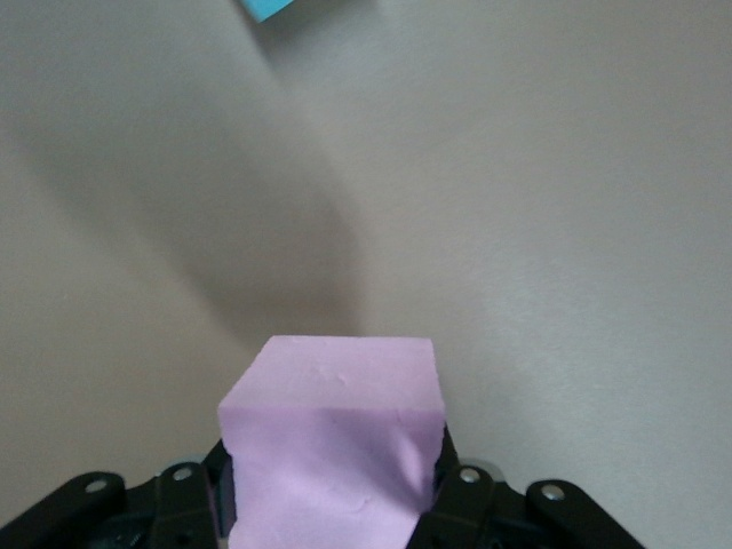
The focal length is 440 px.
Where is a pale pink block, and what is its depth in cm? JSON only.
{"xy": [334, 420], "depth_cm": 11.9}
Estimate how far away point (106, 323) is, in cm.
25.1
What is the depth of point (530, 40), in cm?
21.3
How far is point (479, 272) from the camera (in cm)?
23.9
